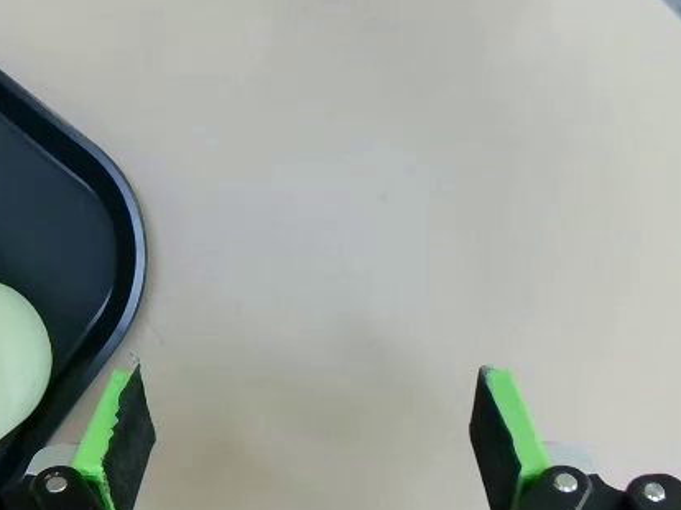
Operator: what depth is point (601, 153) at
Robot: about 0.293 metres
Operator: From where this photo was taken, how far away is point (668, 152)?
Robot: about 0.304 metres
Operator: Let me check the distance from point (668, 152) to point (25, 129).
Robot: about 0.334 metres
